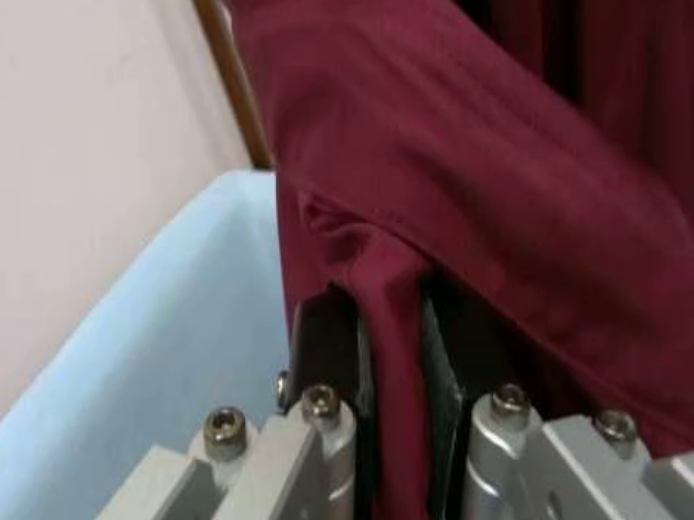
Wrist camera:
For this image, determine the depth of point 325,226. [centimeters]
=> 12.8
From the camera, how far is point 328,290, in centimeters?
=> 12.2
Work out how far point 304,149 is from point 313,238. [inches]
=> 0.8
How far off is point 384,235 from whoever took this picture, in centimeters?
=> 12.3
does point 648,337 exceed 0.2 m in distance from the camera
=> nope
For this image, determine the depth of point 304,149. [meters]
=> 0.135
